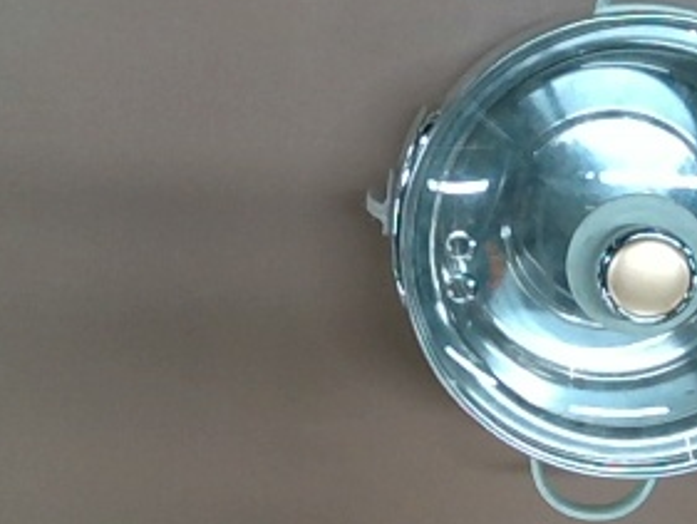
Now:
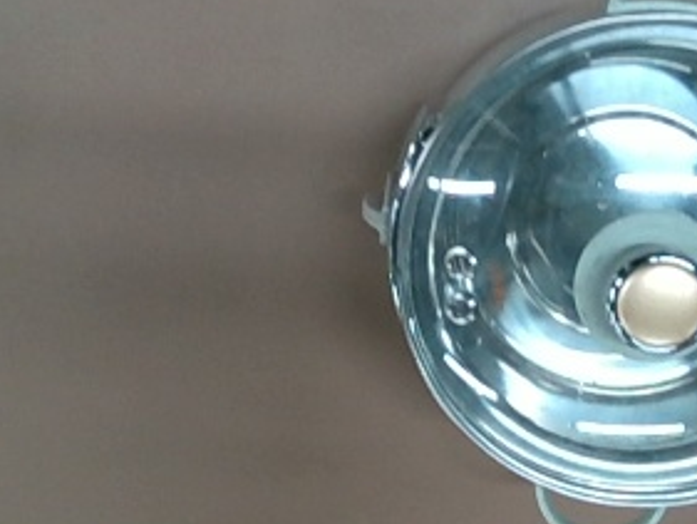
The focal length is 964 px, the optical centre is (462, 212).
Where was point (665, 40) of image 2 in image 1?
[646, 39]
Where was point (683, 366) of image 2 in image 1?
[667, 349]
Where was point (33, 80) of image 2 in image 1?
[50, 88]
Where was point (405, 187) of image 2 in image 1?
[406, 181]
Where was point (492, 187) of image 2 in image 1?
[486, 184]
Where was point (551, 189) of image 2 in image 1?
[542, 188]
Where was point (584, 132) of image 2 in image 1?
[572, 133]
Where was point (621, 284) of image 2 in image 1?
[609, 260]
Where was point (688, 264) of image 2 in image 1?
[672, 240]
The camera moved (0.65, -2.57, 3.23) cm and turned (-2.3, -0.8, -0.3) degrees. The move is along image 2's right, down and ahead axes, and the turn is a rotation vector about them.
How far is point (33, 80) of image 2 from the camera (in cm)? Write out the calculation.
In image 1: (50, 88)
Lens distortion: small
With the camera's turn undone = (50, 88) rotated by (2.3, 0.8, 0.3) degrees = (64, 47)
Disparity in y = 47 − 80 = -33 px
Pixels from centre = 47 − 212 = -165 px
Depth = (focal length × move down − pixels from centre × move ahead) / disparity = (964 × (-2.57) − (-165) × 3.23) / (-33) = (-2477.48 − (-532.95)) / (-33) = -1944.53 / (-33) = 58.9 cm
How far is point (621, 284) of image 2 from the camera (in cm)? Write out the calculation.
In image 1: (609, 260)
Lens distortion: small
With the camera's turn undone = (609, 260) rotated by (2.3, 0.8, 0.3) degrees = (622, 222)
Disparity in y = 222 − 284 = -62 px
Pixels from centre = 222 − 212 = 10 px
Depth = (focal length × move down − pixels from centre × move ahead) / disparity = (964 × (-2.57) − 10 × 3.23) / (-62) = (-2477.48 − 32.3) / (-62) = -2509.78 / (-62) = 40.5 cm
